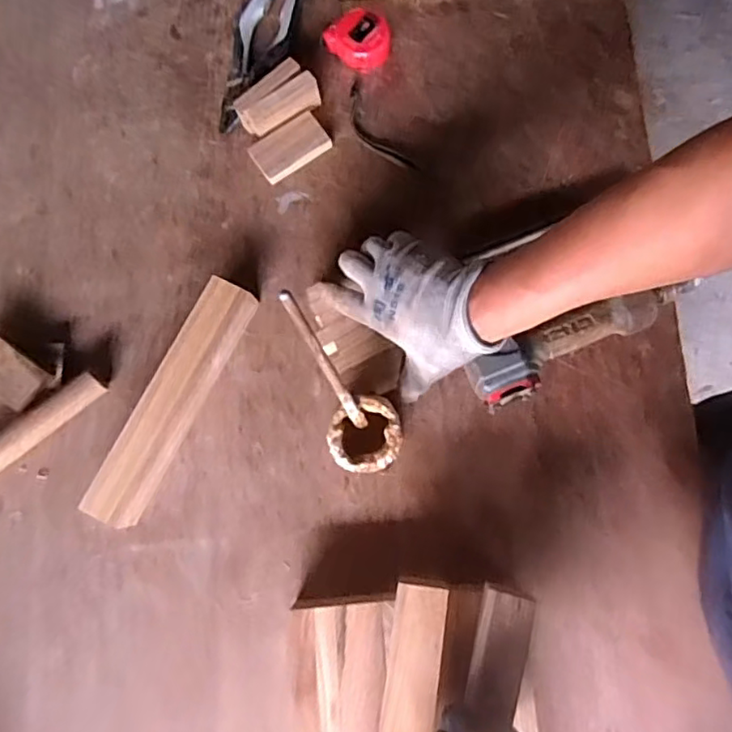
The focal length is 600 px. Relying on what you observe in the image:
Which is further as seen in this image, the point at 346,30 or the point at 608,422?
the point at 346,30

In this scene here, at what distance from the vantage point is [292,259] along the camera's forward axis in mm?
653

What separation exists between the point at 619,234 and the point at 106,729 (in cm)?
61.5

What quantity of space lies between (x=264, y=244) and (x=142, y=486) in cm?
27.4

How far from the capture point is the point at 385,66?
0.68m

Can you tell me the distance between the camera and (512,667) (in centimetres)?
48.9

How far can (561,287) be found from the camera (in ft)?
1.44

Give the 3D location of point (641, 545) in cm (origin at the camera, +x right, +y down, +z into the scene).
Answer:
(27.2, 17.5, 57.7)

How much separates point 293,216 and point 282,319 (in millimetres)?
117

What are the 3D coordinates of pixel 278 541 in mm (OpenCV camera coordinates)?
(-82, 171, 604)

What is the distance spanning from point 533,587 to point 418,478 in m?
0.15

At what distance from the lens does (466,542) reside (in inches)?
23.21

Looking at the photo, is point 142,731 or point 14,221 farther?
point 14,221

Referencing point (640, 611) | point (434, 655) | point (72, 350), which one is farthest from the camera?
point (72, 350)

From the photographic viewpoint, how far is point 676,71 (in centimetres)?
141.5

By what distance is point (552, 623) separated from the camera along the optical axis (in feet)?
1.87

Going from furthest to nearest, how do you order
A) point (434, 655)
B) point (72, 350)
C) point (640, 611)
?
point (72, 350) → point (640, 611) → point (434, 655)

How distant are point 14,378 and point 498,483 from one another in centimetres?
48.4

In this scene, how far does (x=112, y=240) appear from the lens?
66.3cm

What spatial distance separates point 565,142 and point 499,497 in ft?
1.30

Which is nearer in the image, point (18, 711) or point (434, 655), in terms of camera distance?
point (434, 655)

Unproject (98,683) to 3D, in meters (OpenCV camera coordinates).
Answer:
(-0.244, 0.293, 0.589)

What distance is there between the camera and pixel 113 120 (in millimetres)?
683
